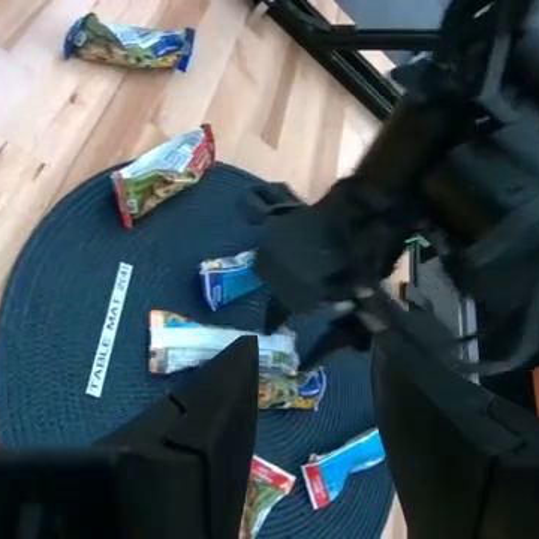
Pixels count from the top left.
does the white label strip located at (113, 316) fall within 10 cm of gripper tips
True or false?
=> false
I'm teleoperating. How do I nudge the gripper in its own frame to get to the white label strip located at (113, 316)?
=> left 12.2 cm, then down 8.5 cm, then forward 20.6 cm
